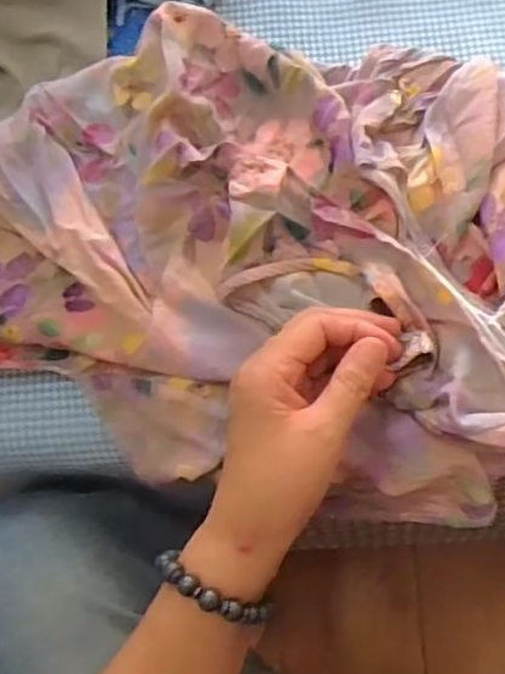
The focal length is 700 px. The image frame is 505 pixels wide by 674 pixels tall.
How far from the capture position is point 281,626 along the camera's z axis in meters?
0.844

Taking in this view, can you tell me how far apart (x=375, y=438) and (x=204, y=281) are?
0.132 metres

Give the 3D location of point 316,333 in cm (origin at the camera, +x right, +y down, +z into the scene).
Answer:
(3.5, -0.2, 35.3)

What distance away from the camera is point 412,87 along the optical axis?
0.424 m

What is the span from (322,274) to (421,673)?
2.011ft

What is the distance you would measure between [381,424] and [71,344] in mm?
177

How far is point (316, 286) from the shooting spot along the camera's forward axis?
0.401 m

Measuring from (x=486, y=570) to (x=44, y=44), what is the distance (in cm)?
72.7

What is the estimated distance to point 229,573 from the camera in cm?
33.9

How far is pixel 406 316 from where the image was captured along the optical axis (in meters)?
0.370

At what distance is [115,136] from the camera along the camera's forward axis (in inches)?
16.94

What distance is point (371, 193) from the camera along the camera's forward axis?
0.386m

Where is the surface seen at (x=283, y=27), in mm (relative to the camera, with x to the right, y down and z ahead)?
(23, -203, 451)

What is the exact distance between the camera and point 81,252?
0.391 metres

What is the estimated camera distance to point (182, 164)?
0.395m

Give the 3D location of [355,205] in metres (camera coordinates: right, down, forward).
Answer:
(0.061, -0.075, 0.392)
